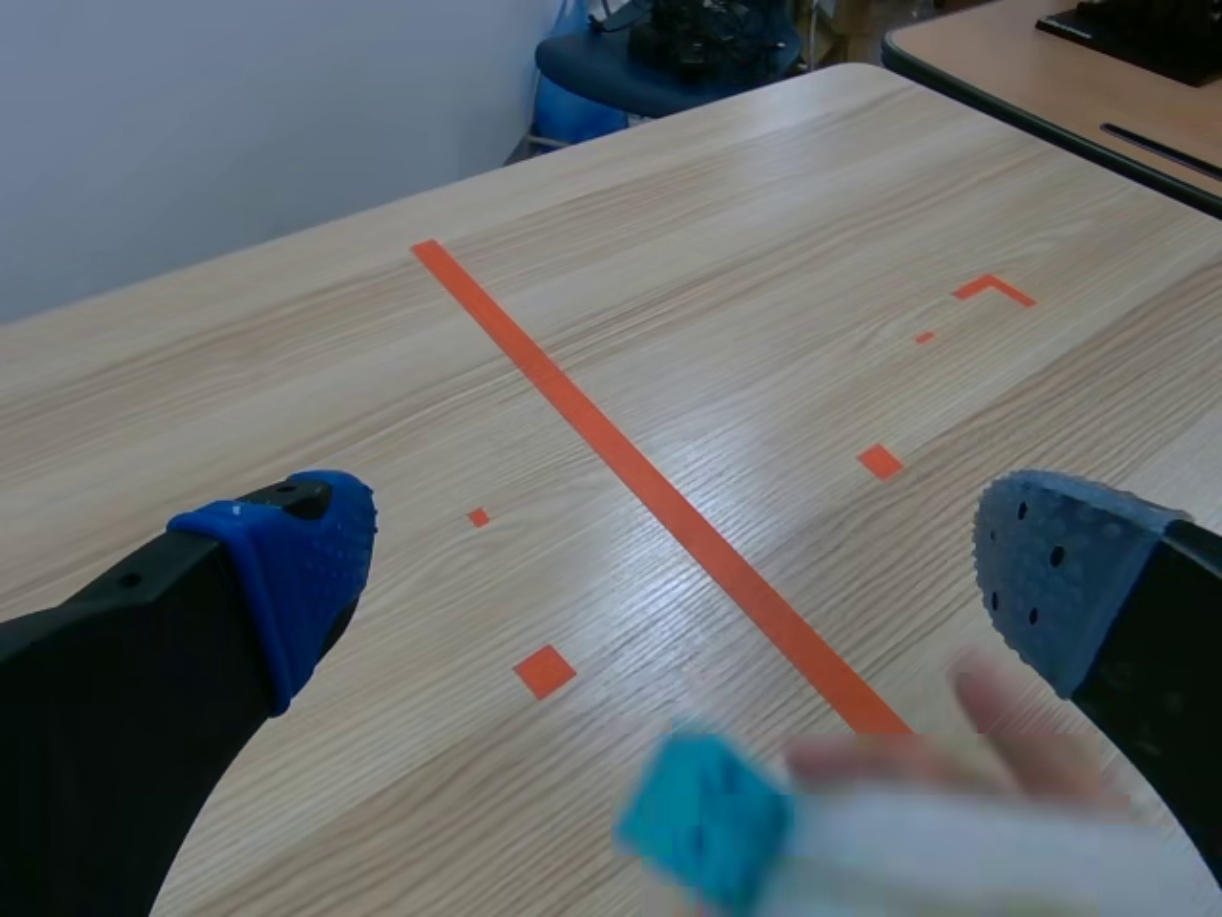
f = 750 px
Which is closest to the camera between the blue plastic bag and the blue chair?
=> blue chair
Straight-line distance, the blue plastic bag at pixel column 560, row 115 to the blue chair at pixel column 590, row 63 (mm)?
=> 406
